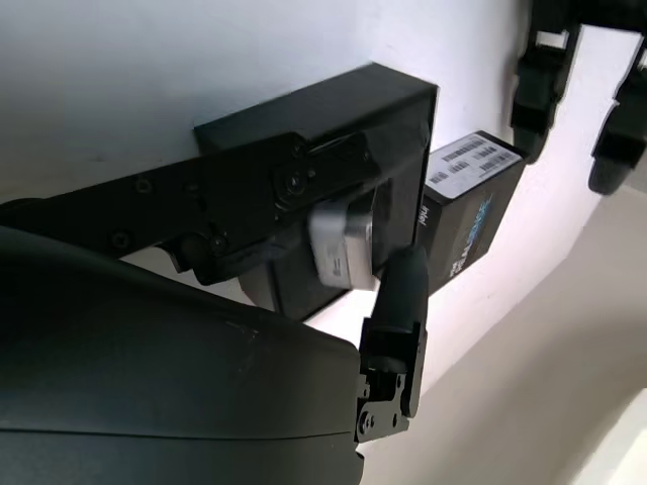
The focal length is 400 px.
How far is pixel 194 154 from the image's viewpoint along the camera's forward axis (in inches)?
5.71

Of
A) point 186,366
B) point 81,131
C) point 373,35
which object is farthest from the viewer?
point 373,35

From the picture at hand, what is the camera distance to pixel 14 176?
4.46 inches

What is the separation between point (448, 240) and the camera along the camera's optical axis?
0.253m

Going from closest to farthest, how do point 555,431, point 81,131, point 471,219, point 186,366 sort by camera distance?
1. point 186,366
2. point 81,131
3. point 471,219
4. point 555,431

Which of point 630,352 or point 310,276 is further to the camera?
point 630,352

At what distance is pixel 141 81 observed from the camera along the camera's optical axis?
0.395 feet

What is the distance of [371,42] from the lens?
0.171 meters

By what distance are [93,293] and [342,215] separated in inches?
3.93

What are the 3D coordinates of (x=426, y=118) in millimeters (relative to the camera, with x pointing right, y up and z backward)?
(39, 52, -164)

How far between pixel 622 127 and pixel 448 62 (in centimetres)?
10.6

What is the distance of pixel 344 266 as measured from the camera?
0.156m

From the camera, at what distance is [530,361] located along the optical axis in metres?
0.754

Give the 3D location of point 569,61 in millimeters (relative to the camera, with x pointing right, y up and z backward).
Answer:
(138, 106, -228)

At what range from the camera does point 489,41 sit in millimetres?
228

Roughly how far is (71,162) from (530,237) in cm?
57.4

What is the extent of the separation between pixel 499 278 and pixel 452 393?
0.253 m

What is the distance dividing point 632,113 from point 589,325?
0.729m

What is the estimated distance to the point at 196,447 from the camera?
0.061 metres

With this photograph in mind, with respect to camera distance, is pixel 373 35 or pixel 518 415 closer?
pixel 373 35

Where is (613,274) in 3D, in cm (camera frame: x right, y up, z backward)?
(61.9, -6.8, -86.5)

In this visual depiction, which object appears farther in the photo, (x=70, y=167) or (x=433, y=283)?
(x=433, y=283)

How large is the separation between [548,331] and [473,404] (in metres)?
0.227
